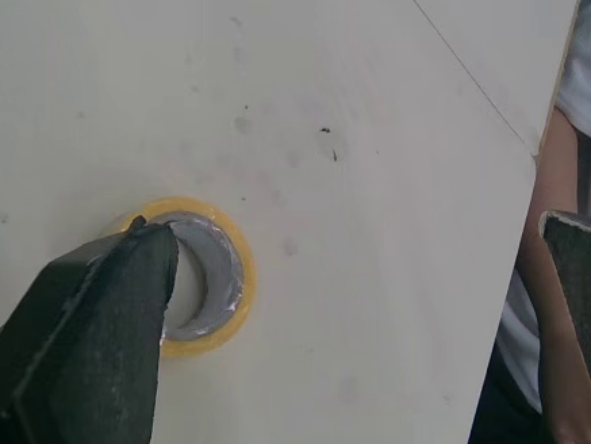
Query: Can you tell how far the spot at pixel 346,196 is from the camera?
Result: Roughly 221 mm.
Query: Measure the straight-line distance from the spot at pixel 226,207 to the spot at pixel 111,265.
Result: Roughly 108 mm in a straight line.
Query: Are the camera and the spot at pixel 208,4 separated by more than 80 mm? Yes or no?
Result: yes
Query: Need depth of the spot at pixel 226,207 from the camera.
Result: Looks like 182 mm.
